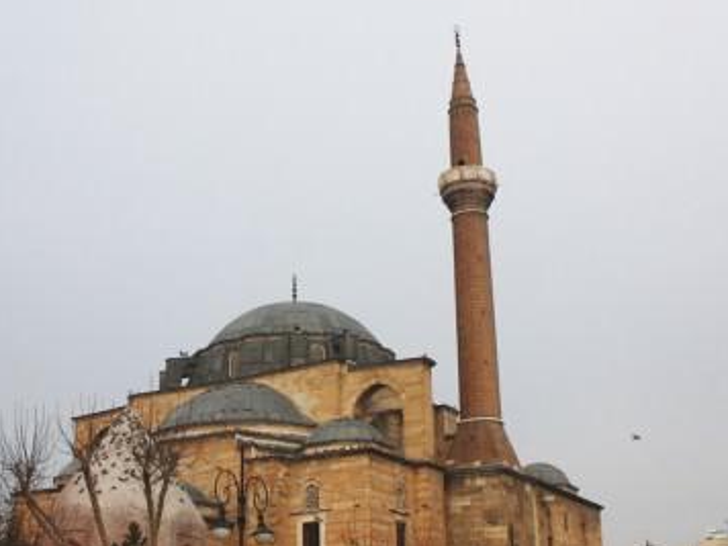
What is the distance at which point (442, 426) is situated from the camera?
38.2m

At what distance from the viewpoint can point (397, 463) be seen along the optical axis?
31.8m

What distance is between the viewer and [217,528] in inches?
724

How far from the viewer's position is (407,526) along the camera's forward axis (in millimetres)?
31676

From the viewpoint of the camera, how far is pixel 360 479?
30204 mm

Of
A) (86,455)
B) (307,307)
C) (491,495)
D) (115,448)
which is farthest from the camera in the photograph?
(307,307)

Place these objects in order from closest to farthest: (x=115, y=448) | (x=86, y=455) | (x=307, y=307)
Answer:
(x=86, y=455) → (x=115, y=448) → (x=307, y=307)

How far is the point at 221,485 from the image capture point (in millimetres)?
32470

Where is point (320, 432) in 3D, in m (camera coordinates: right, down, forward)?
(-1.35, 4.89, 32.44)

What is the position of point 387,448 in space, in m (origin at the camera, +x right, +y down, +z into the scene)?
(0.71, 5.33, 32.11)

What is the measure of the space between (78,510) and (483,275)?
601 inches

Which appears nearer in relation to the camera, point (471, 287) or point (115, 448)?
point (115, 448)

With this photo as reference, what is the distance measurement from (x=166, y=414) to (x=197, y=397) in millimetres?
4087

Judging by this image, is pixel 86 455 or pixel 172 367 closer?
pixel 86 455

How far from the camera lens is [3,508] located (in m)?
27.4

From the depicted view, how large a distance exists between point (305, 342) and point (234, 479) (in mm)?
11597

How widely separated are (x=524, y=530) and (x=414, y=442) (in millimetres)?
4767

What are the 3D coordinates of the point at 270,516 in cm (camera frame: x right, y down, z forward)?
(-276, 723, 3126)

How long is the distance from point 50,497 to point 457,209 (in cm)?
1629

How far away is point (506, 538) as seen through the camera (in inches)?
1265

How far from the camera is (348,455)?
30603 mm

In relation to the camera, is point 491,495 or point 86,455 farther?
point 491,495

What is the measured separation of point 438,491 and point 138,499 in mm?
10410
